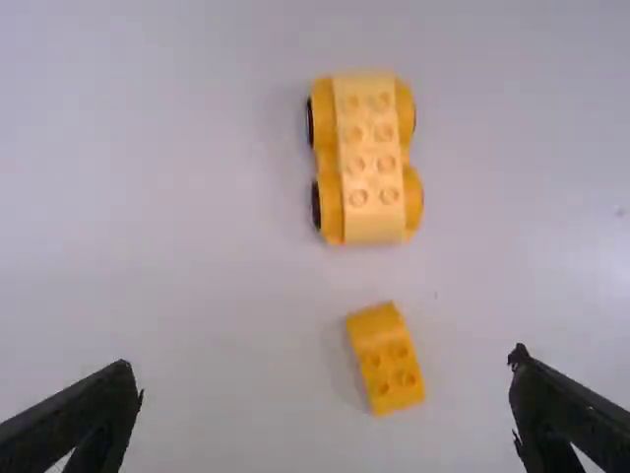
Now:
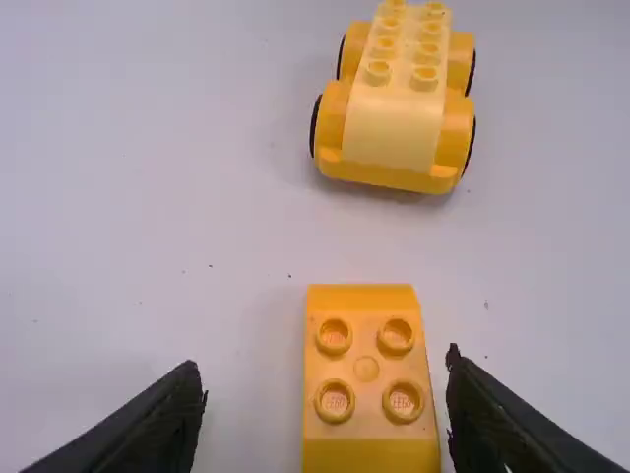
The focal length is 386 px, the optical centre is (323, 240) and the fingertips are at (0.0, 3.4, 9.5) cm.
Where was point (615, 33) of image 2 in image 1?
out of view
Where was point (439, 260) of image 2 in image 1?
[405, 275]
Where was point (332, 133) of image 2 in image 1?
[334, 224]
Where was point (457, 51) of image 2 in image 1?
[402, 115]
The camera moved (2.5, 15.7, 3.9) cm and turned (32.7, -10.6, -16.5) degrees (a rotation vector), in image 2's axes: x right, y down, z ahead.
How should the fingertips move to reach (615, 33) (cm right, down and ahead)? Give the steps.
Match in image 1: out of view, so can't triangulate
Estimated depth: about 22.5 cm
Right of the camera: about 17.2 cm
Down from the camera: about -12.1 cm
From the fingertips = (right, down, depth) - fingertips = (17.2, -12.1, 22.5) - (0.0, 3.4, 9.5) = (17.2, -15.5, 13.0) cm
Between the fingers? no
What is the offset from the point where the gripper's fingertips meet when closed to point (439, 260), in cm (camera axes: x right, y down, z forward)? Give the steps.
Match in image 1: (405, 275)
Lens distortion: small
With the camera's turn undone = (405, 275) rotated by (-32.7, 10.6, 16.5) degrees = (463, 598)
Parallax in y = 598 - 260 = 338 px
Pixels from centre = 598 - 240 = 358 px
Depth = (focal length * move down - pixels from centre * move ahead) / parallax = (386 * 15.7 - 358 * 3.9) / 338 = (6060.2 - 1396.2) / 338 = 4664 / 338 = 13.8 cm
Right of the camera = (x - centre x) * depth / focal length = (439 - 323) * 13.8 / 386 = 4.1 cm
Down from the camera = (y - centre y) * depth / focal length = (260 - 240) * 13.8 / 386 = 0.7 cm
From the fingertips = (right, down, depth) - fingertips = (4.1, 0.7, 13.8) - (0.0, 3.4, 9.5) = (4.1, -2.7, 4.3) cm
Between the fingers? no
